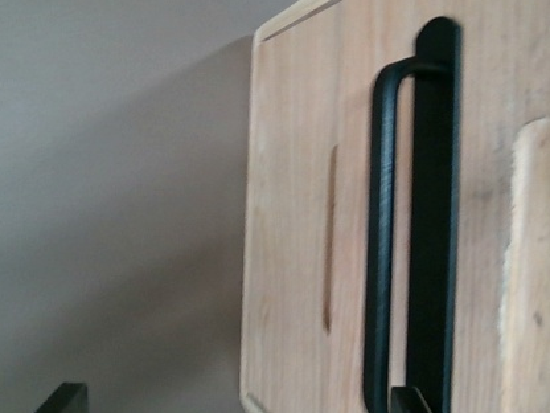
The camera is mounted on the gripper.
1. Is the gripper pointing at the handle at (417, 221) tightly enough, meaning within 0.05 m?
No.
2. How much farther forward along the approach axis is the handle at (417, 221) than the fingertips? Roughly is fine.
3 in more.
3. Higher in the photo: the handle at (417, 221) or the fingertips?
The handle at (417, 221) is higher in the photo.
